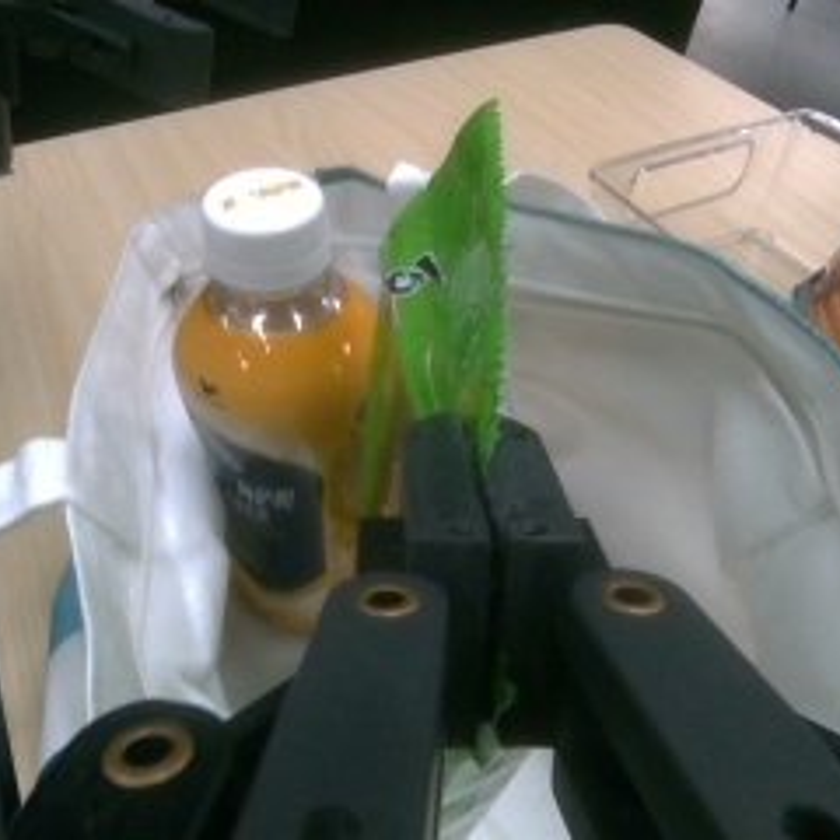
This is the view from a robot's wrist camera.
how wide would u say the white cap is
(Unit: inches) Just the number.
1.1
